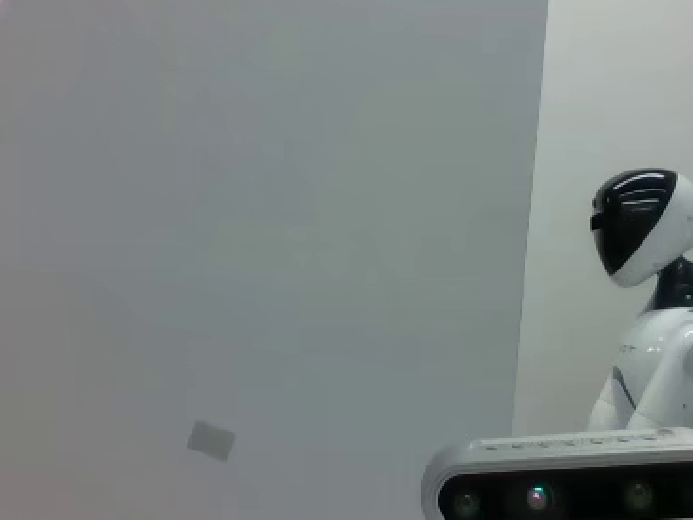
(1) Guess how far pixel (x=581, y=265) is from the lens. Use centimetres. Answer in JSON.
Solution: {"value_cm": 271.0}
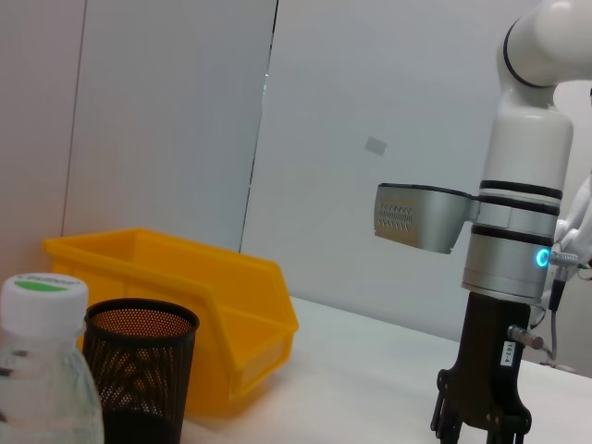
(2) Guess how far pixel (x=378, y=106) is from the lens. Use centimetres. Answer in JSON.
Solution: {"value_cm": 85.8}
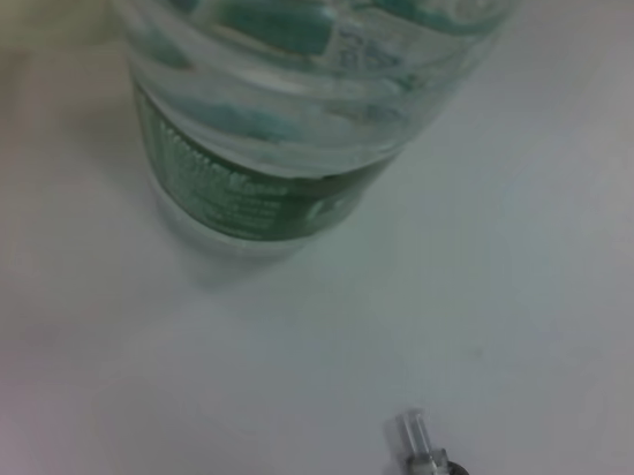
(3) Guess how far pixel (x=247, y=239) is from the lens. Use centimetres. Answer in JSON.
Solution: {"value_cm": 16.7}
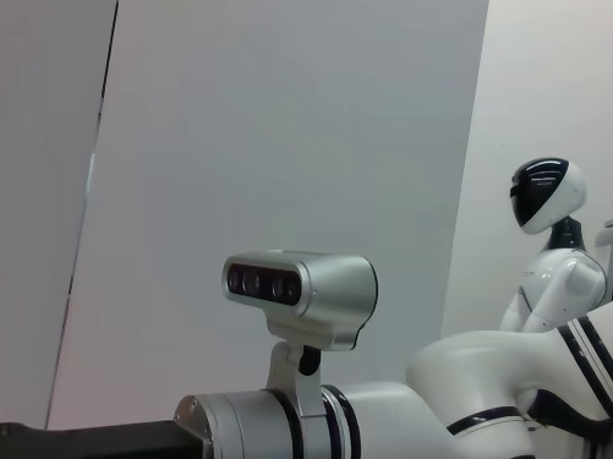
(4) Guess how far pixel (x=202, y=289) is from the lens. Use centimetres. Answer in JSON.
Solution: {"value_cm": 79.6}
